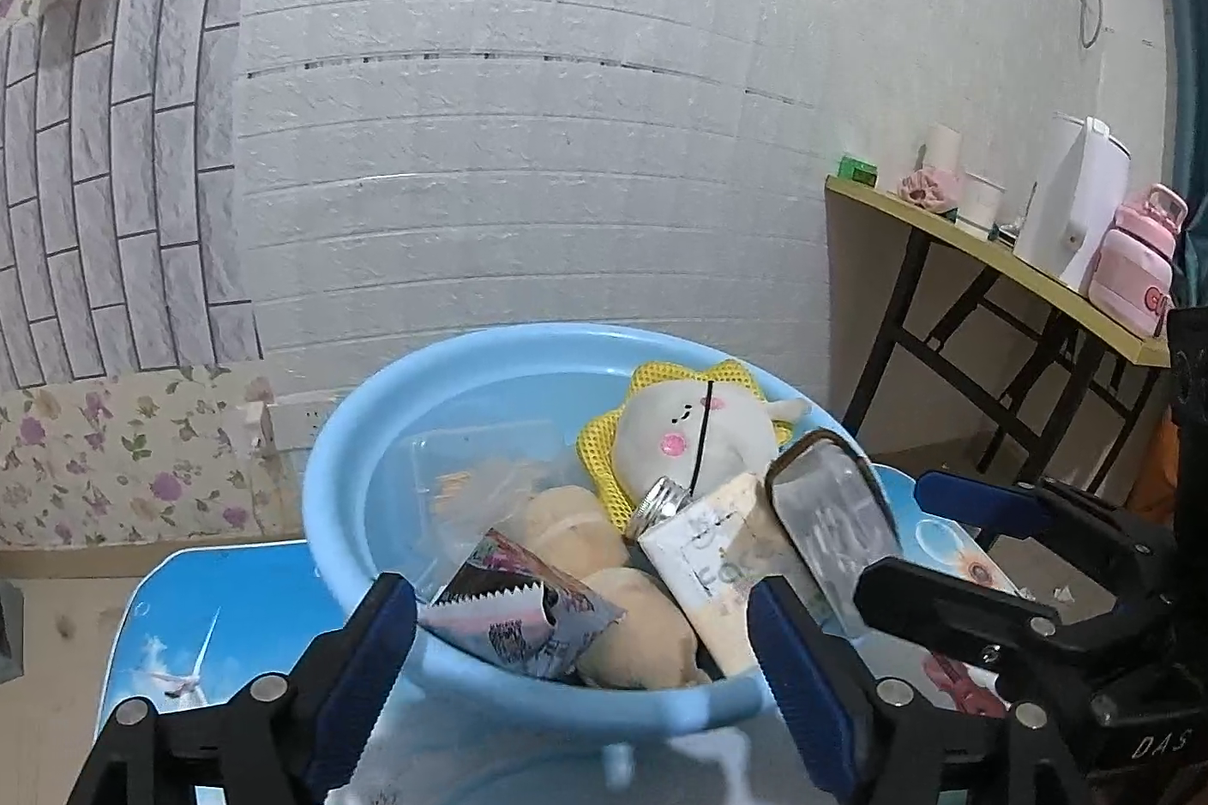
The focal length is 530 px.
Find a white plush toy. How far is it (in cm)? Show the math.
Location: (664, 422)
Endpoints: (613, 447), (773, 428)
Span in the image = √((773 - 613)² + (447 - 428)²) = 161 px
True span ≈ 7.8 cm
Depth = focal length × true span / span in the image = 530 × 7.8 / 161 = 25.7 cm
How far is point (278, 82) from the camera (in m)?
0.449
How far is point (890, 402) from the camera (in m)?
1.147
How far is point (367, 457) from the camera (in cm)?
23.0
